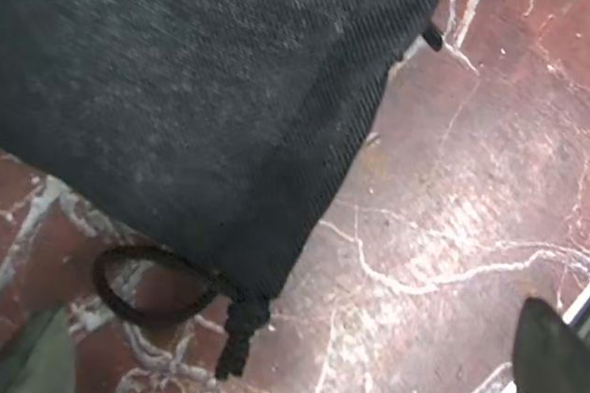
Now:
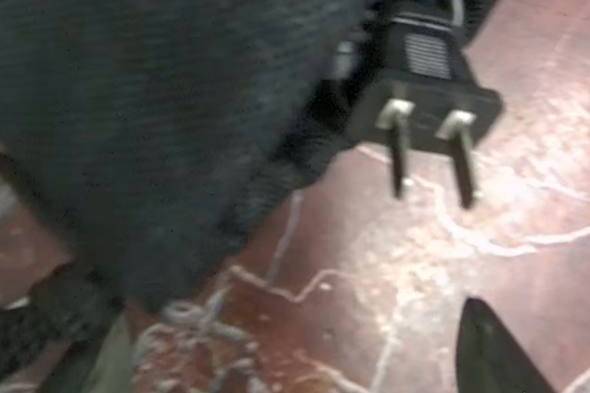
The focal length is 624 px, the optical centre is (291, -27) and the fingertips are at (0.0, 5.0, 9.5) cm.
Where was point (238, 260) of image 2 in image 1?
[204, 311]
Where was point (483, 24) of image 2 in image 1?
[394, 107]
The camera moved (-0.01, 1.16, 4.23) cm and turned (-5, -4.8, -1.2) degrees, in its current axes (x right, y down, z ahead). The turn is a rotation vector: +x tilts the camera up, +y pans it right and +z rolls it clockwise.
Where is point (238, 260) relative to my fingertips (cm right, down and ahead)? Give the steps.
Same point in image 1: (204, 311)
Lens distortion: small, but non-square pixels can throw off triangulation
Depth ≈ 14.3 cm
Right of the camera ≈ -1.2 cm
Down from the camera ≈ 6.2 cm
Offset = (right, down, depth) - fingertips = (-1.2, 6.2, 14.3) - (0.0, 5.0, 9.5) = (-1.2, 1.2, 4.8) cm
Would the fingertips close on that exact spot? no
